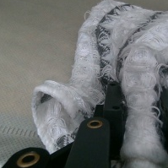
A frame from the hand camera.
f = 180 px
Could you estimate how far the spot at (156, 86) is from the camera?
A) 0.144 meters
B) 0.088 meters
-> B
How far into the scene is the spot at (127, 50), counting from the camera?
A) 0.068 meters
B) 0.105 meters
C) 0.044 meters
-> B
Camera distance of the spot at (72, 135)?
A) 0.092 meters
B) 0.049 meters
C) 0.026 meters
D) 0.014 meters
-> A
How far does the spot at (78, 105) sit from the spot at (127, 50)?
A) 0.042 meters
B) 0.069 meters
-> A
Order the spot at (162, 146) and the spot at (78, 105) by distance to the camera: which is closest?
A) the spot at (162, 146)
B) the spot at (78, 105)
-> A
